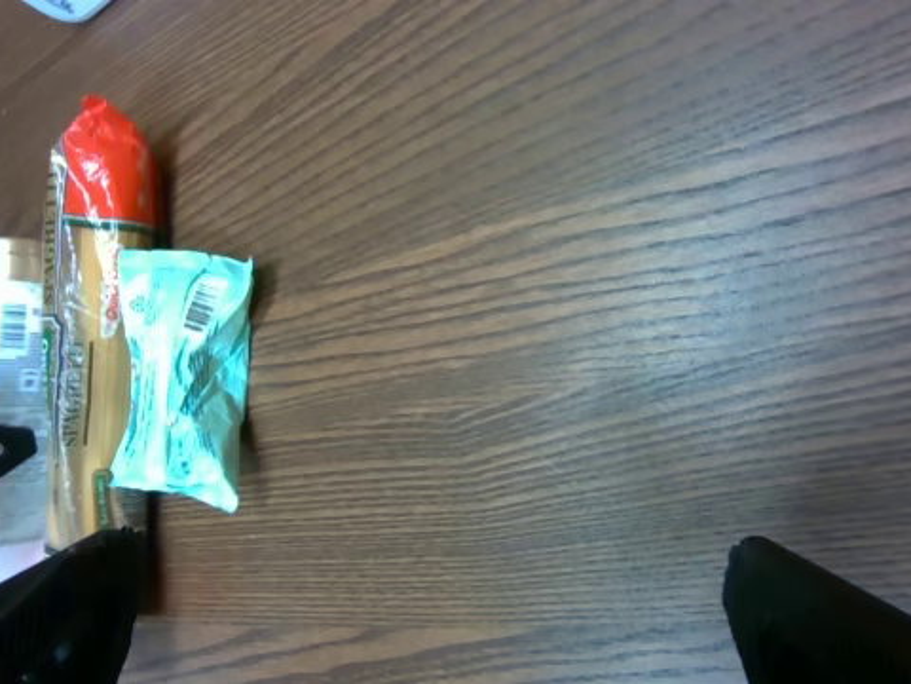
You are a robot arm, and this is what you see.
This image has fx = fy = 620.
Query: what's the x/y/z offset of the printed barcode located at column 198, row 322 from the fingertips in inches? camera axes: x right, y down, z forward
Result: (-4.5, -1.7, 7.9)
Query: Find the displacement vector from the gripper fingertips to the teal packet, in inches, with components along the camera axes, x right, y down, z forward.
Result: (-4.8, -2.4, 8.1)
